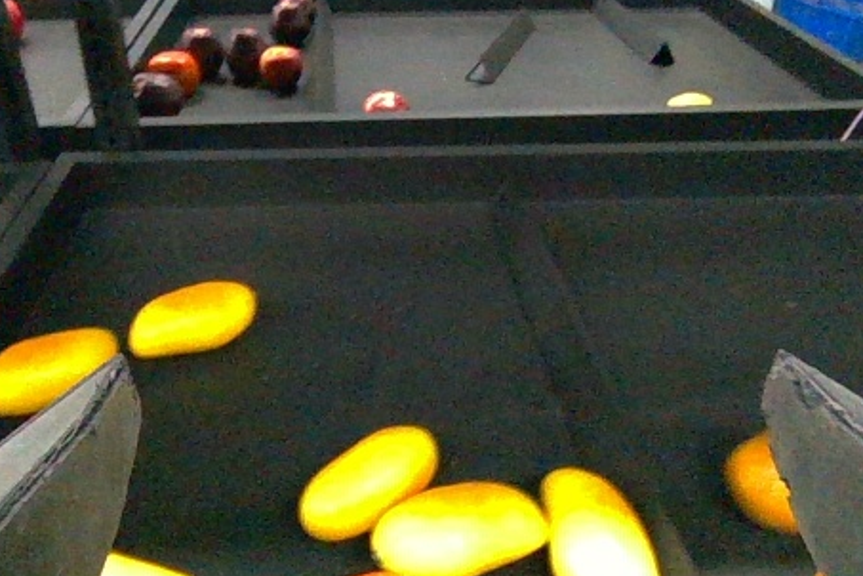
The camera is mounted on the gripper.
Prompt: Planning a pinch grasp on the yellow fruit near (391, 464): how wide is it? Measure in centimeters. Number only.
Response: 5.1

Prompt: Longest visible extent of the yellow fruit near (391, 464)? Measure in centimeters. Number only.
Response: 11.7

